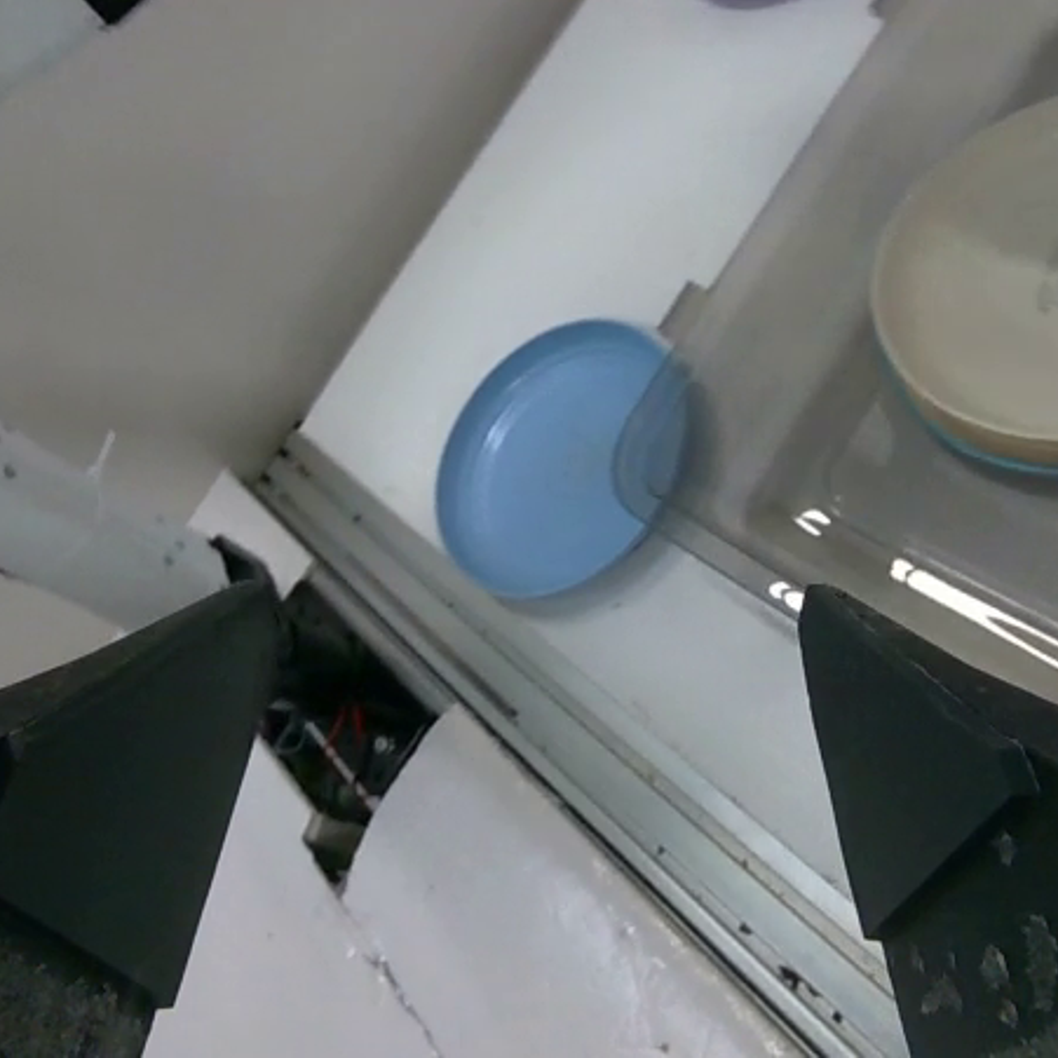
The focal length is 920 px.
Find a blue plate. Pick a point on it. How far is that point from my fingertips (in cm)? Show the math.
Where the fingertips would meet: at (533, 607), depth ≈ 14.9 cm
Blue plate: at (536, 519), depth ≈ 61.6 cm
Forward = object depth - fingertip depth = 61.6 - 14.9 = 46.7 cm
Right of the fingertips ≈ -1.7 cm
Down from the fingertips ≈ 0.2 cm
Total distance = √(forward² + right² + down²) = √(46.7² + (-1.7)² + 0.2²) = 46.7 cm
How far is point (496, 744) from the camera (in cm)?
56.5
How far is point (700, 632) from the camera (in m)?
0.521
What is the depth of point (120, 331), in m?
0.762
